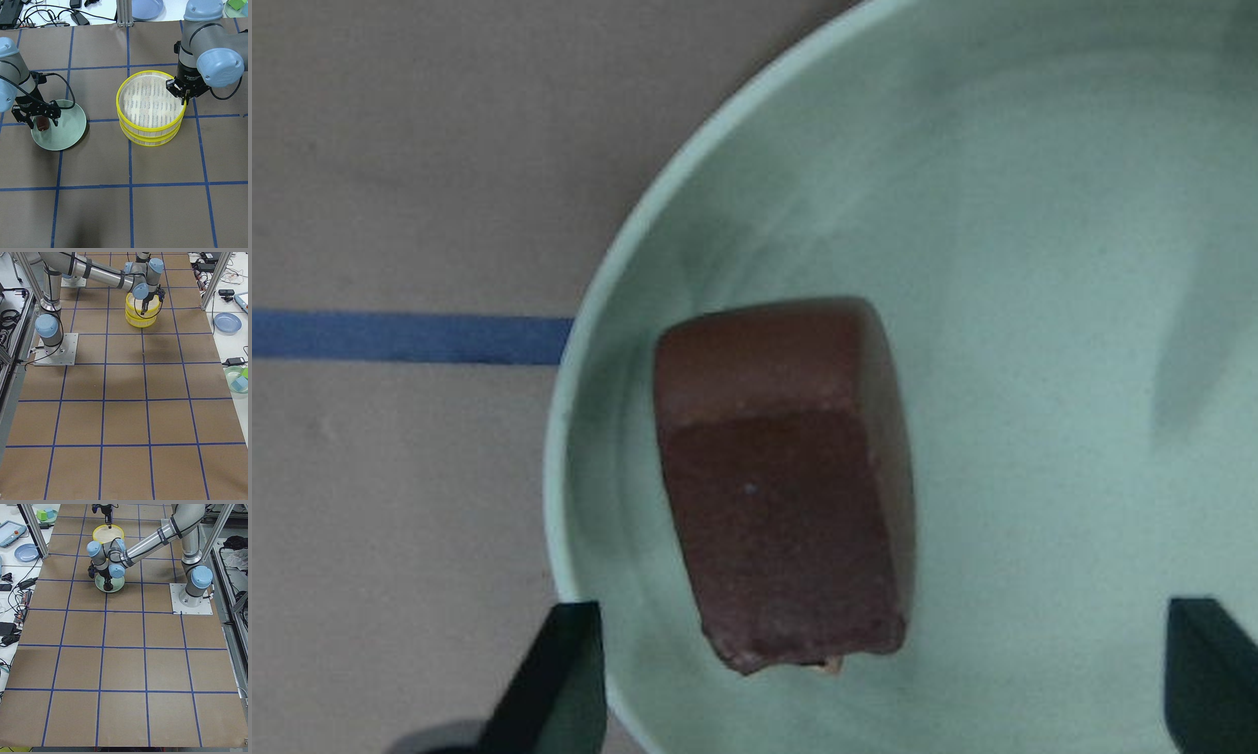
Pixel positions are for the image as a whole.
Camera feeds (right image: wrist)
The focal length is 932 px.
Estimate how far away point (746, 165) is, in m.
0.140
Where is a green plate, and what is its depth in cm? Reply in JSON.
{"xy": [1126, 203], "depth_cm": 15.9}
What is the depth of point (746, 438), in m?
0.127
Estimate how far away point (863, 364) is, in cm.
13.1
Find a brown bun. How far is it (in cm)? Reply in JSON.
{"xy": [784, 483], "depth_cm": 13.0}
